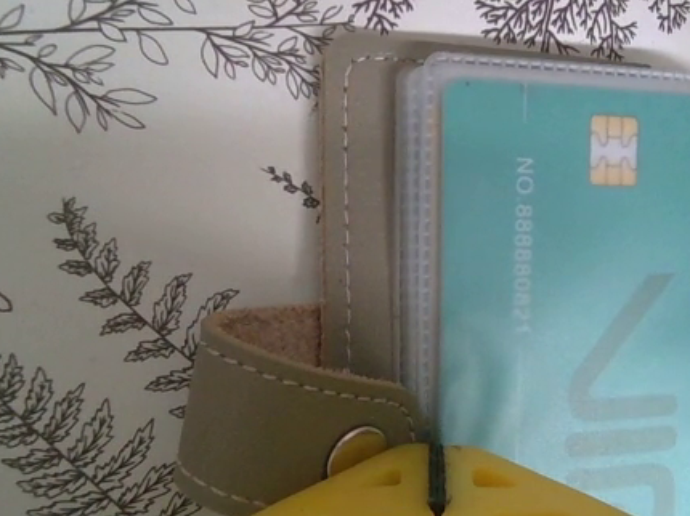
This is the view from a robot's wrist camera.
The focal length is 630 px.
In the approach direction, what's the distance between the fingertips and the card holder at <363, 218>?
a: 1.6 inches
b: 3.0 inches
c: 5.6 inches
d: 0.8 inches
d
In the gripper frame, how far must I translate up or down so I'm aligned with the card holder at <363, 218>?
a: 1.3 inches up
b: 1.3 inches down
a
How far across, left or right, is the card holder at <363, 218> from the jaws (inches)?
0.4 inches left
